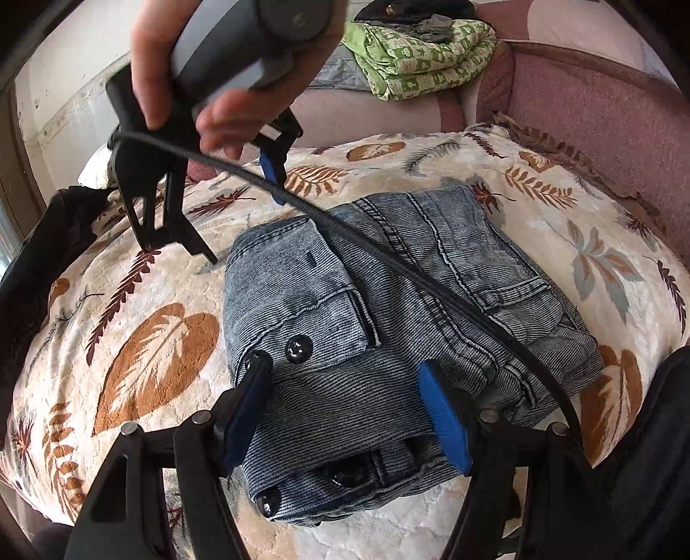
I'd like to know the width of the black snap button. No need to be exact. 14mm
how far away is the black snap button from the camera in this shot
No need to be exact. 120mm
